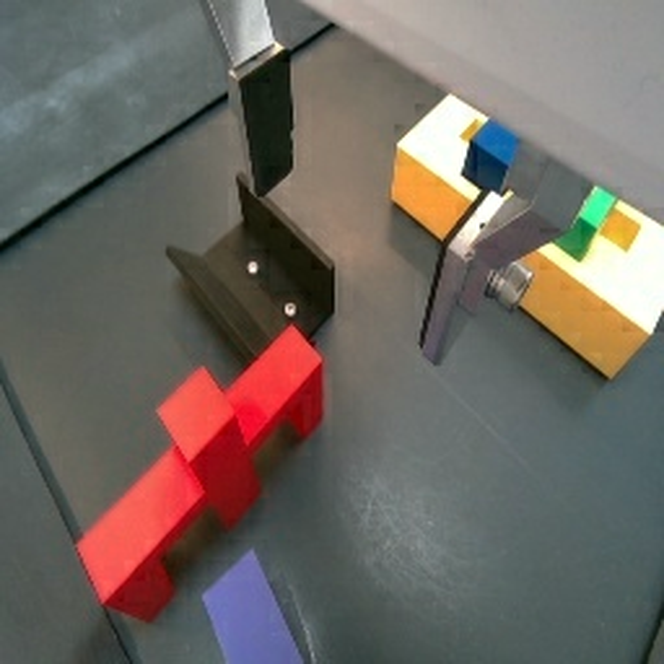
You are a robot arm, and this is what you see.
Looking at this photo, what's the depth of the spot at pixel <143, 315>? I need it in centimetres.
roughly 36.2 centimetres

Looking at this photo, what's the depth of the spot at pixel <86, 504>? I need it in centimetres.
roughly 29.1 centimetres

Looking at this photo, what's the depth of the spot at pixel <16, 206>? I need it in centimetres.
roughly 39.6 centimetres

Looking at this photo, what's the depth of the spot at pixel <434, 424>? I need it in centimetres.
roughly 31.6 centimetres

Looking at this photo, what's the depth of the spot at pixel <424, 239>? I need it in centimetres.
roughly 39.8 centimetres

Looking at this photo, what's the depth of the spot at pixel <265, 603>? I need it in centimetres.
roughly 20.2 centimetres

